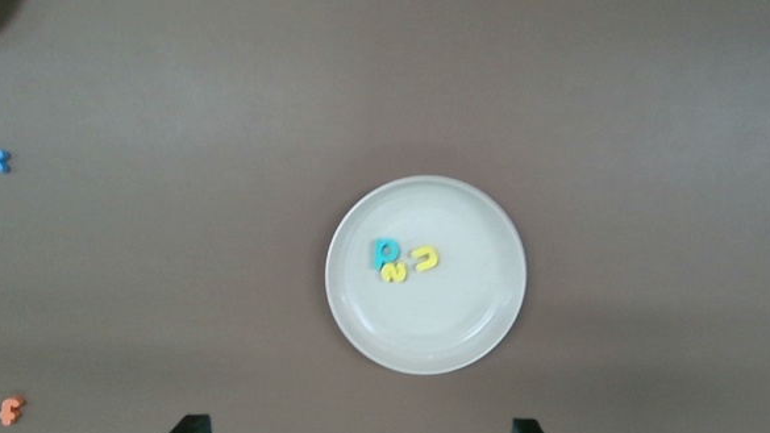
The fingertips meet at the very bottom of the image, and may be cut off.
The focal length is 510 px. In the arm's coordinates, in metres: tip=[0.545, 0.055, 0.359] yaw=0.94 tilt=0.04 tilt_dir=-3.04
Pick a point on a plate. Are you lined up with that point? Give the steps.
Plate: pixel (417, 315)
Going straight down, the gripper lands at: (394, 272)
Offset right in the image ≈ 0.023 m
Offset up in the image ≈ -0.045 m
Image right, in the arm's axes = (cos(yaw), sin(yaw)) = (cos(0.94), sin(0.94)) = (0.590, 0.808)
Image up, in the arm's axes = (-sin(yaw), cos(yaw)) = (-0.808, 0.590)
Move = offset right × image right + offset up × image up = 0.023 × (0.590, 0.808) + (-0.045) × (-0.808, 0.590) = (0.050, -0.008) m
Goal = tip + move = (0.545, 0.055) + (0.050, -0.008) = (0.595, 0.047) m
Distance to move = √(0.050² + (-0.008)²) = 0.051 m
Lined up (within 0.02 m)? 0.051 ≥ 0.02, so no
